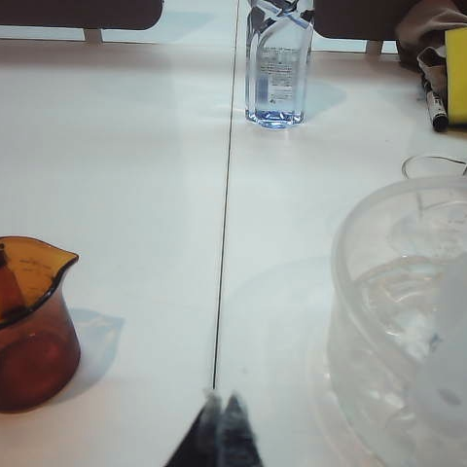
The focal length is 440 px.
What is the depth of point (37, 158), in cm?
38.2
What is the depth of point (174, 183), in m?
0.36
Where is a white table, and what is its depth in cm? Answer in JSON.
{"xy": [95, 176], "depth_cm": 36.4}
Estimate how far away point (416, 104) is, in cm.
51.5
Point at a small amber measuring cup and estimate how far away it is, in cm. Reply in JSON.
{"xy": [11, 322], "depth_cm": 17.0}
